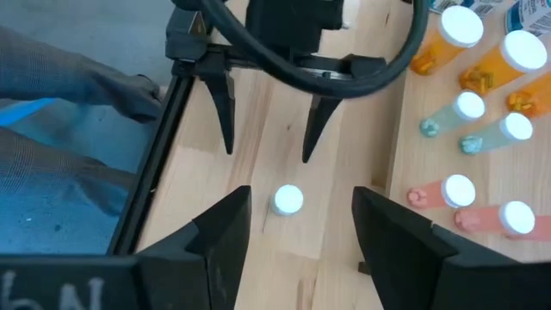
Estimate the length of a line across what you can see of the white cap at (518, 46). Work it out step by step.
Actual size ≈ 4.4 cm
Edges: (507, 35), (539, 67)
Size in the image = √((539 - 507)² + (67 - 35)²) = 45 px
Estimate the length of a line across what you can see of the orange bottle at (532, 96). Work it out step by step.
Actual size ≈ 3.6 cm
Edges: (526, 85), (542, 114)
Size in the image = √((542 - 526)² + (114 - 85)²) = 33 px
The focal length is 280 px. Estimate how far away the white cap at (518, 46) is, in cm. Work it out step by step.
Distance = focal length × actual size / size in the image = 280 × 4.4 / 45 = 27.4 cm
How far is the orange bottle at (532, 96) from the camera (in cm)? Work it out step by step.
Distance = focal length × actual size / size in the image = 280 × 3.6 / 33 = 30.5 cm
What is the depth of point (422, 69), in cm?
32.9
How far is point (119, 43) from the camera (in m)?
1.30
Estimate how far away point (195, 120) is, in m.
0.33
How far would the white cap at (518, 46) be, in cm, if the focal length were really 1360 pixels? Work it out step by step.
Distance = focal length × actual size / size in the image = 1360 × 4.4 / 45 = 133.0 cm
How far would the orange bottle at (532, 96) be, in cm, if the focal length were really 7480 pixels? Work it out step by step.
Distance = focal length × actual size / size in the image = 7480 × 3.6 / 33 = 816.0 cm
